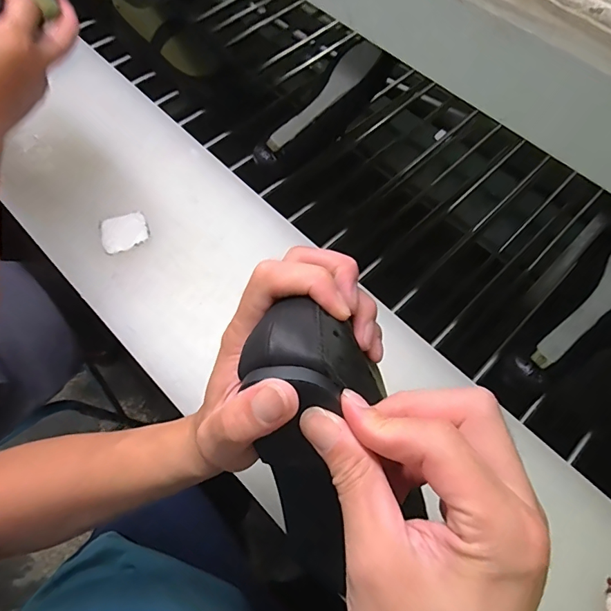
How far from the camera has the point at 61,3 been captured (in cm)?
41.4

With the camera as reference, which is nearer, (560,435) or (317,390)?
(317,390)

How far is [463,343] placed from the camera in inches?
21.55

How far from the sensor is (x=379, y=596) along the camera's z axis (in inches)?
6.60

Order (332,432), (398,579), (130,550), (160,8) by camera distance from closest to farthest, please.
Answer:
(398,579)
(332,432)
(130,550)
(160,8)

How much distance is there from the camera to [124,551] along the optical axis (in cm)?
49.4

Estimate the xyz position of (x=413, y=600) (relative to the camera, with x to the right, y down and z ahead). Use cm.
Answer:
(4.0, 11.0, 16.4)

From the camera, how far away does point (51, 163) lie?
1.929 ft

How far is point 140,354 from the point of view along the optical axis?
46.4 centimetres

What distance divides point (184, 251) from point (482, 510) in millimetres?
438

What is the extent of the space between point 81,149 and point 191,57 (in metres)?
0.227

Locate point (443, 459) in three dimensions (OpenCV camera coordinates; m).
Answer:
(0.055, 0.061, 0.175)

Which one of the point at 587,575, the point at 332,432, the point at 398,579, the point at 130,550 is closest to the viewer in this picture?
the point at 398,579

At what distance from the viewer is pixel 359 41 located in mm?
642

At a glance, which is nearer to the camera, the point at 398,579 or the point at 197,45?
the point at 398,579

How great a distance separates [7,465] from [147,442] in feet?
0.411

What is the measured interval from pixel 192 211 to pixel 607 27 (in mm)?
446

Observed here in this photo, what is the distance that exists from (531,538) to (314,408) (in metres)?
0.099

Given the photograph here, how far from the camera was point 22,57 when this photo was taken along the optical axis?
36.5 centimetres

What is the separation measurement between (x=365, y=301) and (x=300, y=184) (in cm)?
41.2

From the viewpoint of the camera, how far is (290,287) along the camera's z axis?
0.756 feet

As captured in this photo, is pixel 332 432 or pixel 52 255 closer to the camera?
pixel 332 432

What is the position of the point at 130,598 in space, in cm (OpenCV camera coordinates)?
(-16.5, 27.8, 41.5)
